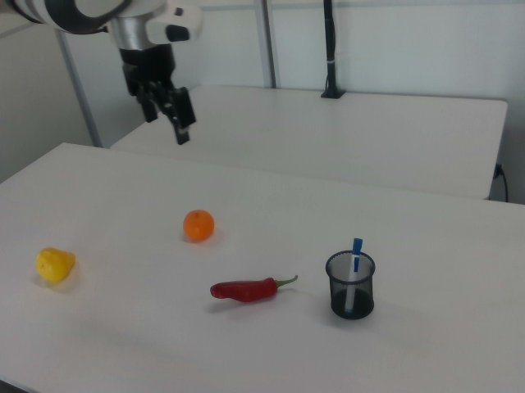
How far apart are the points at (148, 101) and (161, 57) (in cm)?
13.7
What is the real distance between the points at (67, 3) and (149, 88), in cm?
21.9
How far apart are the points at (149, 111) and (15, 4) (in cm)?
28.1
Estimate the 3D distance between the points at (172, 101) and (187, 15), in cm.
12.3
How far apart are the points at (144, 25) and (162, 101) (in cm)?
13.0
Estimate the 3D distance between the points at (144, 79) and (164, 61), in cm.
3.8
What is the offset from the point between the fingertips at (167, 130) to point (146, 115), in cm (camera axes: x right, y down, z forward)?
-3.8, -2.6, 1.0
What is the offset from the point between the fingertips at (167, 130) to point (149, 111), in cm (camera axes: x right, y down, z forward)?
-3.3, -3.3, 1.0
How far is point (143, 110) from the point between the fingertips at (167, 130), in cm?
5.2
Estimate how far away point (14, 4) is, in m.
0.601
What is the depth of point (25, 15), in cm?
61.0
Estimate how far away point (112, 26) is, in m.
0.665
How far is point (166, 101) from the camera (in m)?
0.761
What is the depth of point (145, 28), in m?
0.663
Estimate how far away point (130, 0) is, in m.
0.631
